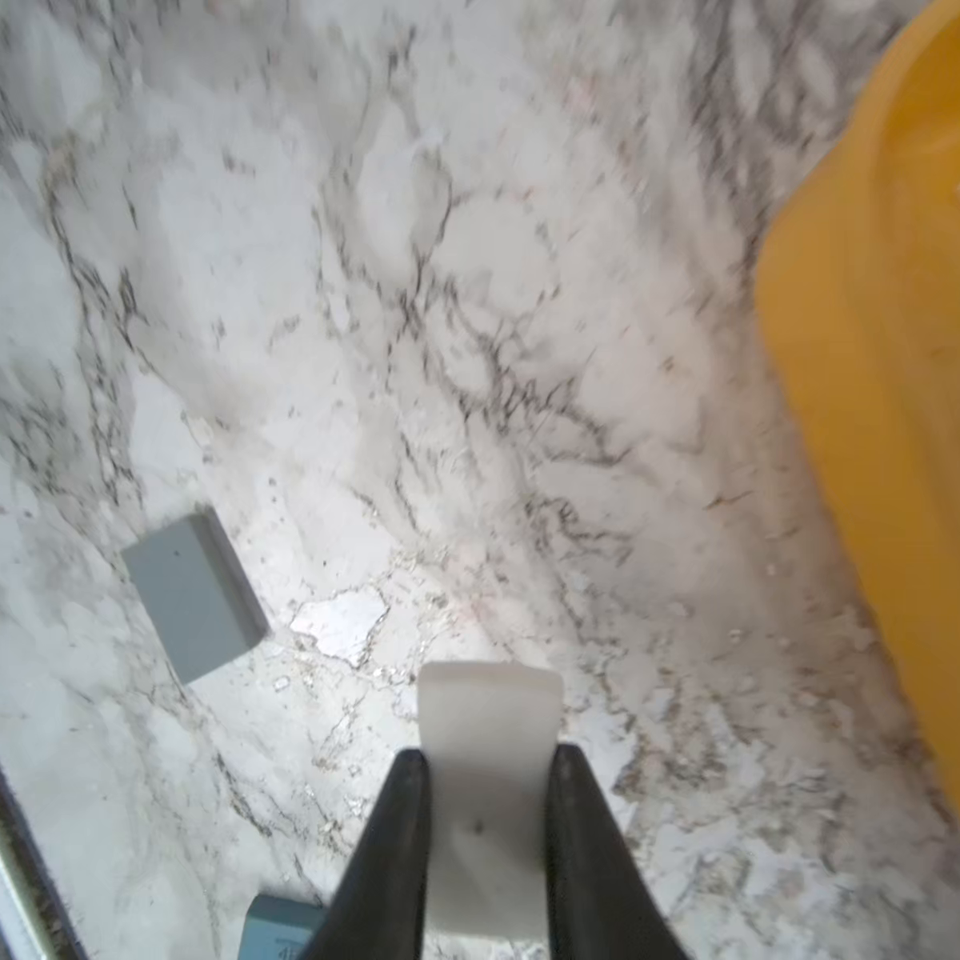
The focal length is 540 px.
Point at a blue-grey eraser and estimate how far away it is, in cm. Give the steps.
Pixel: (185, 568)
Endpoints: (164, 528), (228, 662)
Size in pixels = √((228 - 164)² + (662 - 528)²) = 148 px
Actual size ≈ 4.4 cm
Distance = focal length · actual size / size in pixels = 540 · 4.4 / 148 = 16.1 cm
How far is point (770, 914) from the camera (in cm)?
17.9
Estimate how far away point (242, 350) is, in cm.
17.6
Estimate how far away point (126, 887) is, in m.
0.18
